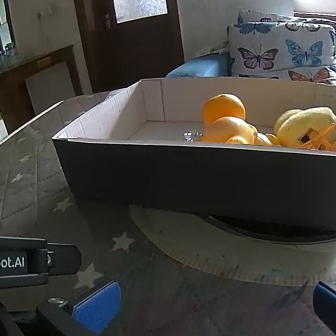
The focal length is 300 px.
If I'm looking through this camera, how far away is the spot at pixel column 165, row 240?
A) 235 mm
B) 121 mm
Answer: A)
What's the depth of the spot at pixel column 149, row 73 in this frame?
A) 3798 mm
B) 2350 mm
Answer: B)
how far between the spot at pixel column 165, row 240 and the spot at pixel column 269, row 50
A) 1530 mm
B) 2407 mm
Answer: A)
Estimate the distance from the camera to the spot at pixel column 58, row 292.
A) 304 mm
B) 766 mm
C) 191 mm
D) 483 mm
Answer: C)
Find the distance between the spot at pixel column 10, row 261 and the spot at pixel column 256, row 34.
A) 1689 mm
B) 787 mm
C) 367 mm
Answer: A)
